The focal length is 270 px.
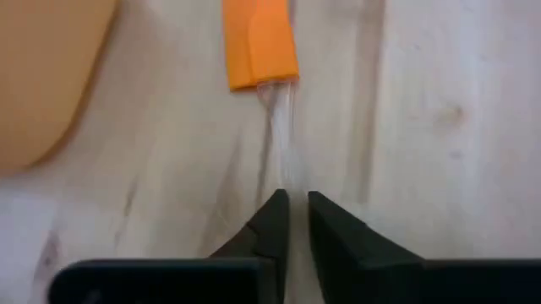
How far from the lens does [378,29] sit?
12.3cm

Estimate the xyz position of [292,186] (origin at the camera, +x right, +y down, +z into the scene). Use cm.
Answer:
(0.8, 1.3, 11.2)

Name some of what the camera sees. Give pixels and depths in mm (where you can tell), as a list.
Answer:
- thin clear shaft (286, 172)
- orange-handled utensil (259, 46): 118 mm
- orange tray (42, 84): 99 mm

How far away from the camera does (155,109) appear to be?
0.392 feet

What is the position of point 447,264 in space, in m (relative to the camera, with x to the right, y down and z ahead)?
(0.022, 0.014, 0.035)

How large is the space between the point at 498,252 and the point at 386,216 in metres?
0.04

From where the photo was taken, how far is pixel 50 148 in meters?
0.12

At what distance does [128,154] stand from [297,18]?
0.10m

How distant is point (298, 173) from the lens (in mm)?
112

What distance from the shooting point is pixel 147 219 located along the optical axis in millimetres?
110

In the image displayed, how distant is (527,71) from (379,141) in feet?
0.25

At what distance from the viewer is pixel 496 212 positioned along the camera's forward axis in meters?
0.11

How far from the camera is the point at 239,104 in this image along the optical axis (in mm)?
119

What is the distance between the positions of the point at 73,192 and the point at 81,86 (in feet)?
0.15

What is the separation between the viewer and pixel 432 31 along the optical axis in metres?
0.12
